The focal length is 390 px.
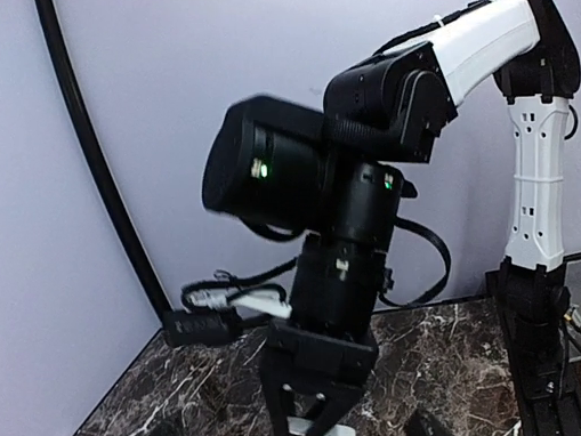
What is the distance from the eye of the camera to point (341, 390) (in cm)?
21.5

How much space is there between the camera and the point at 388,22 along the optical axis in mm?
550

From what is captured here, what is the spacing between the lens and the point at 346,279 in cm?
23.0

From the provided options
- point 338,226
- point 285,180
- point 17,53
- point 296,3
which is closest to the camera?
point 285,180

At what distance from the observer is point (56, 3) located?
68.5cm

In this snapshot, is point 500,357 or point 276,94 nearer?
point 500,357

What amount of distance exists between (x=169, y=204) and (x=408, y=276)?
0.51 metres

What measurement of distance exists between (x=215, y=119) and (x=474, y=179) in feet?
1.55

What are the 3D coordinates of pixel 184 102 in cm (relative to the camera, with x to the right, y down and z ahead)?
(-20.3, -22.2, 71.0)

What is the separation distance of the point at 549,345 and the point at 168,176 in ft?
2.45

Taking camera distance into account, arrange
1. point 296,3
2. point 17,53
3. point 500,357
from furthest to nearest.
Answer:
point 17,53 > point 296,3 > point 500,357

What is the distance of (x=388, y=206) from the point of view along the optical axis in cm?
23.5

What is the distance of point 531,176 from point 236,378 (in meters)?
0.54

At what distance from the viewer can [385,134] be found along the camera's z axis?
0.22m

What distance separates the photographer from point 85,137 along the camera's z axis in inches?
30.60

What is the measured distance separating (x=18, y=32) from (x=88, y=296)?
58.6 cm

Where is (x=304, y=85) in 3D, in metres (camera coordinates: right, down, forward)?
(0.023, -0.223, 0.633)

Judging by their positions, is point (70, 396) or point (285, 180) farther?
point (70, 396)

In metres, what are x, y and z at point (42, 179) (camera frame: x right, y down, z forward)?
(-0.494, -0.079, 0.673)

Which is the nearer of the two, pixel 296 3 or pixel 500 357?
pixel 500 357

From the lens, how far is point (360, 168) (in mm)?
229

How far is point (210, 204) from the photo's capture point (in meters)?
0.22

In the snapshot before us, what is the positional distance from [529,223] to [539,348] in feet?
0.58
